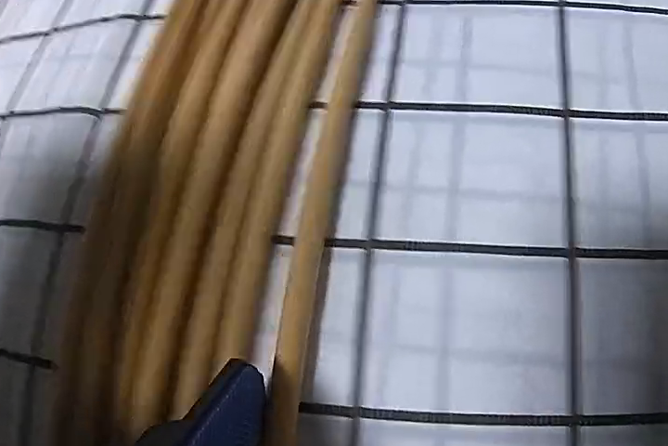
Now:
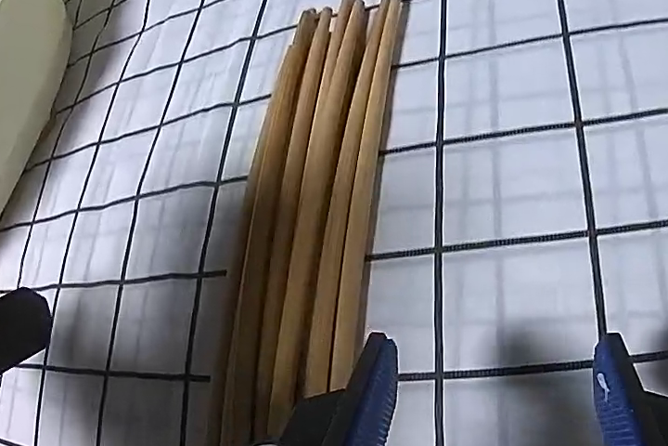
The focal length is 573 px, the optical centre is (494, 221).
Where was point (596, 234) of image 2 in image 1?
[576, 255]
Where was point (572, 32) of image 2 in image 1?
[569, 3]
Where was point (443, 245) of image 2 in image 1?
[376, 239]
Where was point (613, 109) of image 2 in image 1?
[609, 103]
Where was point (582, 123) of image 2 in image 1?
[570, 113]
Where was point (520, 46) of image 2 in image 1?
[503, 7]
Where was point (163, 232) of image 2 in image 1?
[29, 165]
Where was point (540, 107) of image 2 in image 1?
[520, 84]
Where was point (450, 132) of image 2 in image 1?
[403, 94]
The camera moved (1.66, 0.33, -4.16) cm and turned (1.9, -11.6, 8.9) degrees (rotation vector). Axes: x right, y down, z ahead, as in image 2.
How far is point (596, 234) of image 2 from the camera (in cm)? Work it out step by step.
Match in image 1: (576, 255)
Lens distortion: small
Without the rotation = (576, 255) rotated by (-1.9, 11.6, -8.9) degrees = (706, 253)
Disparity in x = 706 - 596 = 110 px
Pixels from centre = 706 - 494 = 212 px
Depth = (focal length × move right - pixels from centre × move ahead) / disparity = (573 × 1.66 - 212 × (-4.16)) / 110 = (951.18 - (-881.92)) / 110 = 1833.1 / 110 = 16.7 cm
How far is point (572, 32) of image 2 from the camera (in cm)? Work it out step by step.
Match in image 1: (569, 3)
Lens distortion: too large to triangulate
Depth ≈ 20.2 cm
